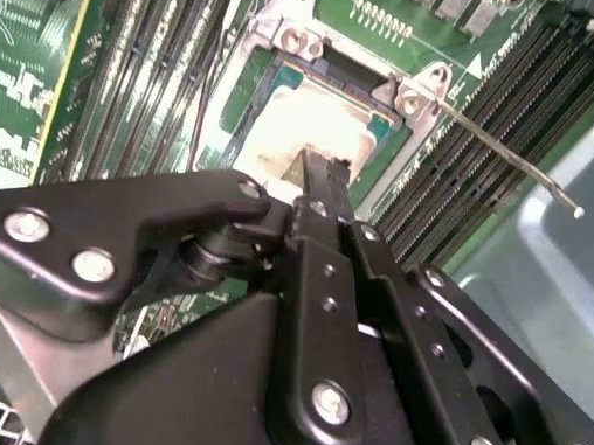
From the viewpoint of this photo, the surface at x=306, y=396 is 63 mm away.
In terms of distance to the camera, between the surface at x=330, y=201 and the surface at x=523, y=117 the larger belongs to the surface at x=523, y=117.
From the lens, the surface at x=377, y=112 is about 162 mm away.
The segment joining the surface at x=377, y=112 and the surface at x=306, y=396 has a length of 120 mm.
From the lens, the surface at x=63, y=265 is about 65 mm away.
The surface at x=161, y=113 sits 163 mm from the camera.
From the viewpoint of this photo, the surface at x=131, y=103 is 160 mm away.
